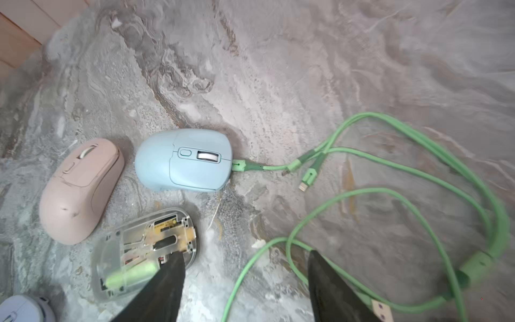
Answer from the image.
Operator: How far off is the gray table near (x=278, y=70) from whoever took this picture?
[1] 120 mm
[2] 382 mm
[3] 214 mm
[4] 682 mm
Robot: 3
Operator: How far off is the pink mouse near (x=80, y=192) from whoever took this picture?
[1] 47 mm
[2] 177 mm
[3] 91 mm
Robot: 2
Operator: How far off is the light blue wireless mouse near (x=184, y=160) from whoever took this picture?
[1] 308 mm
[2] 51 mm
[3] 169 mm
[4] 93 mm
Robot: 3
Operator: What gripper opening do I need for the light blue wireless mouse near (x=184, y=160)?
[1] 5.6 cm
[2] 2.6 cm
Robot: 1
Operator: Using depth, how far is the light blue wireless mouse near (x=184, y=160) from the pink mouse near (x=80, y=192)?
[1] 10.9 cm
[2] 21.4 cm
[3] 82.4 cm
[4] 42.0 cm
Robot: 1
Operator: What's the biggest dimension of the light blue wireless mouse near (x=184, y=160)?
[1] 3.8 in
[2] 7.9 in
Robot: 1
